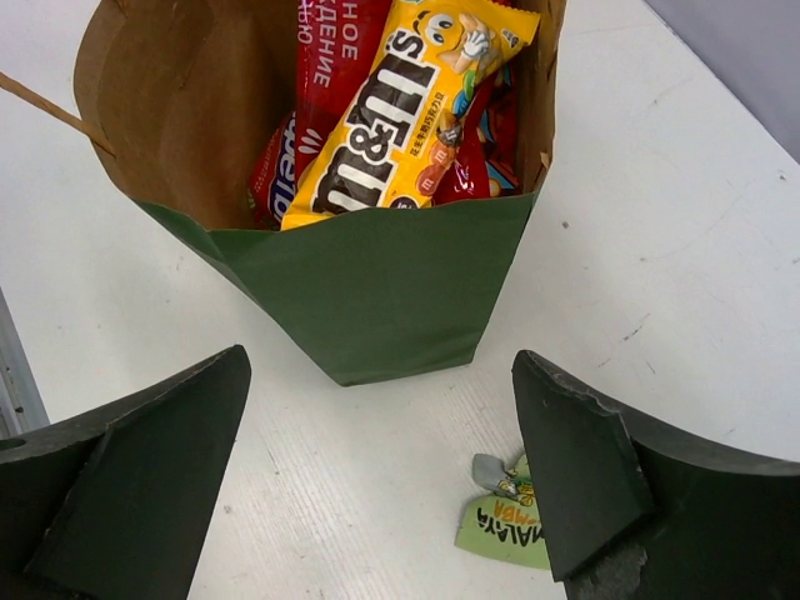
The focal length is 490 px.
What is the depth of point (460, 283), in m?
0.234
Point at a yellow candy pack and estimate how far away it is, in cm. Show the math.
Position in the image: (390, 150)
Opposite edges: (356, 94), (457, 147)
Span in the image = sqrt((457 - 356)^2 + (147 - 94)^2) = 114 px
Actual span: about 4.6 cm
Distance from the camera = focal length * actual span / span in the image = 490 * 4.6 / 114 = 19.8 cm
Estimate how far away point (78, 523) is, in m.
0.072
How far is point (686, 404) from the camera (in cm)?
39.7
